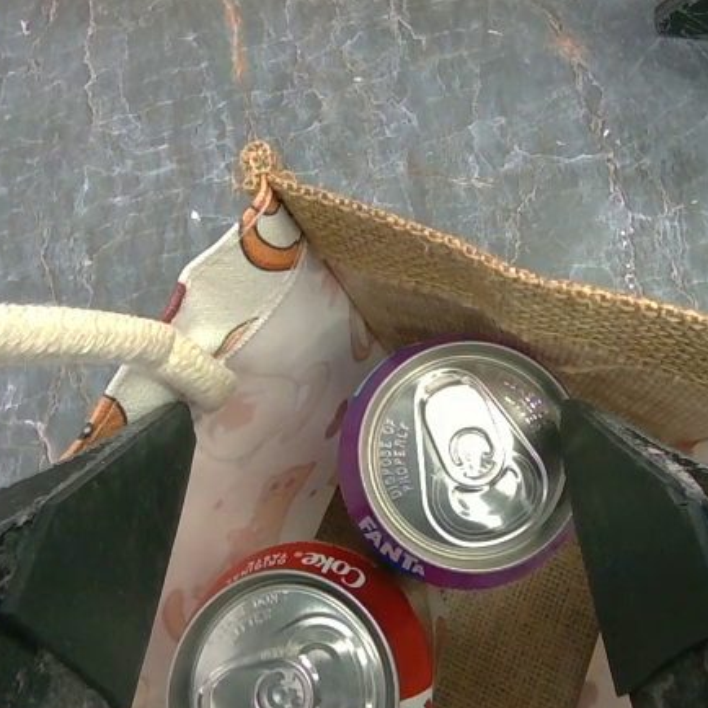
**how far from the red Coke can at <294, 651> are the gripper tips right now
Round it.**
6 centimetres

**I'd like the distance from the camera to the purple Fanta can at <464, 460>. Round it.**
15 centimetres

**fingers to the cream handle at <33, 341> how far
Round it.**
7 centimetres

